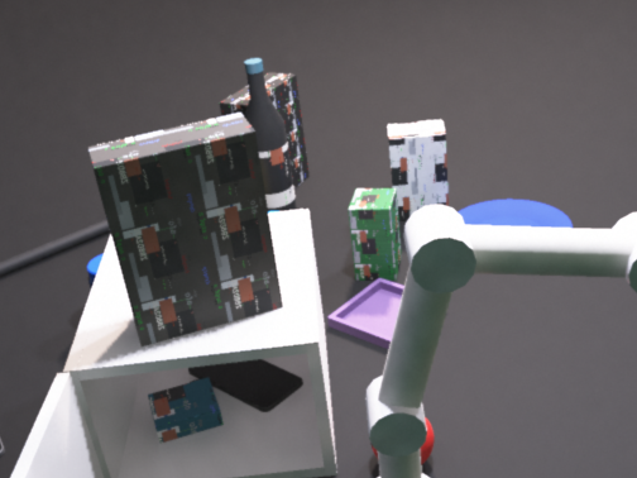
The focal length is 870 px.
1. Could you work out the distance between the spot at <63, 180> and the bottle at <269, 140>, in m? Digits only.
0.62
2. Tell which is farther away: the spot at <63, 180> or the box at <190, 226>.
spot at <63, 180>
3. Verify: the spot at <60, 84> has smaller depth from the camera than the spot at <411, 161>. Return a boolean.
False
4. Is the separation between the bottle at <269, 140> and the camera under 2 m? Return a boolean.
True
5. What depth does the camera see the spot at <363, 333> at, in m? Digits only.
1.24
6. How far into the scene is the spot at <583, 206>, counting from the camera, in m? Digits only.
1.53
